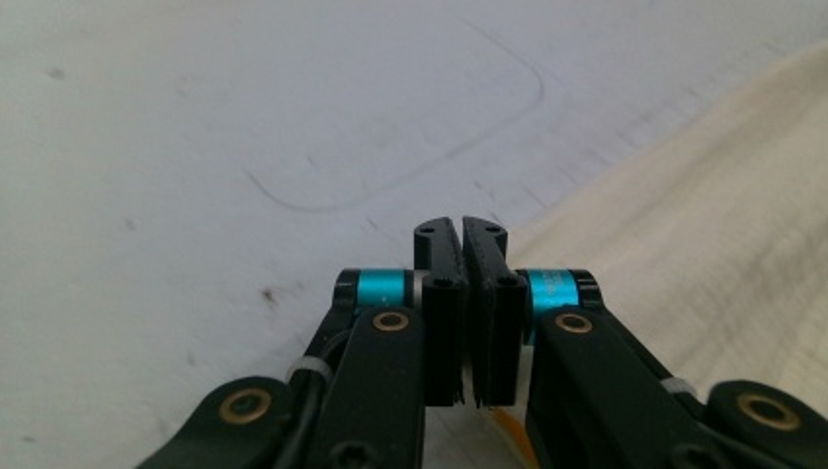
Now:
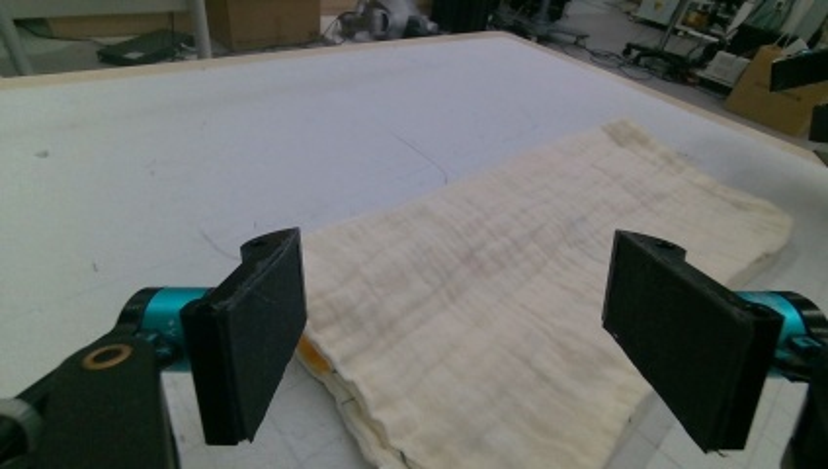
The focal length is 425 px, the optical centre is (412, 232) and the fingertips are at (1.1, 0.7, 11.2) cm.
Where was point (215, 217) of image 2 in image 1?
[262, 152]
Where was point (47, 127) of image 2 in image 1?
[56, 36]
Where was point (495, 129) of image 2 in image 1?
[599, 10]
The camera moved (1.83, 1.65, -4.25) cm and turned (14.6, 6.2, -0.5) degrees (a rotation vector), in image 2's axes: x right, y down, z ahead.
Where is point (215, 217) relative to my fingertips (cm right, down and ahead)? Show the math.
In image 1: (262, 152)
Lens distortion: small
With the camera's turn undone = (262, 152) rotated by (-14.6, -6.2, 0.5) degrees = (211, 259)
Disparity in y = 259 − 217 = 42 px
Pixels from centre = 259 − 232 = 27 px
Depth = (focal length × move down − pixels from centre × move ahead) ÷ disparity = (425 × 1.65 − 27 × (-4.25)) ÷ 42 = (701.25 − (-114.75)) ÷ 42 = 816 ÷ 42 = 19.4 cm
Right of the camera = (x − centre x) × depth ÷ focal length = (215 − 412) × 19.4 ÷ 425 = -9.0 cm
Down from the camera = (y − centre y) × depth ÷ focal length = (217 − 232) × 19.4 ÷ 425 = -0.7 cm
Offset = (right, down, depth) − fingertips = (-9.0, -0.7, 19.4) − (1.1, 0.7, 11.2) = (-10.1, -1.4, 8.2) cm
Between the fingers? no
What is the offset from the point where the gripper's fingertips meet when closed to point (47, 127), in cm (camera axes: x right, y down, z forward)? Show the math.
In image 1: (56, 36)
Lens distortion: small
With the camera's turn undone = (56, 36) rotated by (-14.6, -6.2, 0.5) degrees = (7, 140)
Disparity in x = 7 − 47 = -40 px
Pixels from centre = 7 − 412 = -405 px
Depth = (focal length × move right − pixels from centre × move ahead) ÷ disparity = (425 × 1.83 − (-405) × (-4.25)) ÷ (-40) = (777.75 − 1721.25) ÷ (-40) = -943.5 ÷ (-40) = 23.6 cm
Right of the camera ≈ -20.5 cm
Down from the camera ≈ -5.9 cm
Offset = (right, down, depth) − fingertips = (-20.5, -5.9, 23.6) − (1.1, 0.7, 11.2) = (-21.6, -6.6, 12.4) cm
Between the fingers? no
